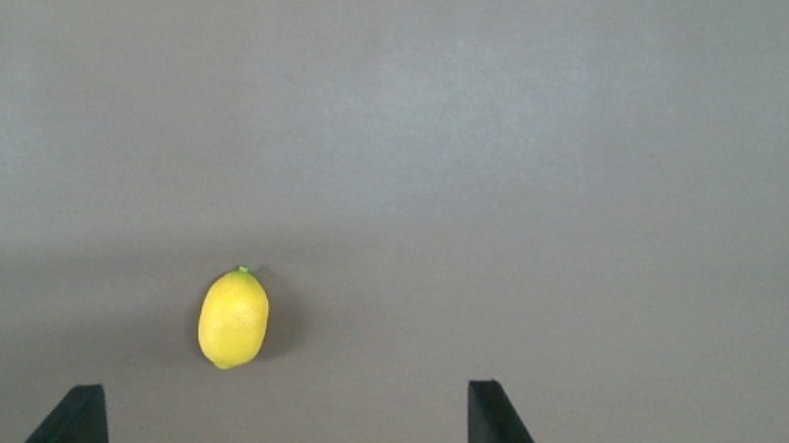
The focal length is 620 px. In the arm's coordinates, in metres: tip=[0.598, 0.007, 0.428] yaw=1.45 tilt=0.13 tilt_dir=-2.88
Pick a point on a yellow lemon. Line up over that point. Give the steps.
Yellow lemon: at (235, 318)
Spot straight below the gripper: (336, 232)
Offset right in the picture: about -0.087 m
Offset up in the picture: about -0.068 m
Picture right, in the arm's axes = (cos(yaw), sin(yaw)) = (cos(1.45), sin(1.45)) = (0.121, 0.993)
Picture up, in the arm's axes = (-sin(yaw), cos(yaw)) = (-0.993, 0.121)
Move = offset right * picture right + offset up * picture up = -0.087 * (0.121, 0.993) + (-0.068) * (-0.993, 0.121) = (0.057, -0.095) m
Target = tip + move = (0.598, 0.007) + (0.057, -0.095) = (0.655, -0.088) m
Distance to move = sqrt(0.057^2 + (-0.095)^2) = 0.111 m
Lined up already (within 0.02 m)? 0.111 >= 0.02, so no
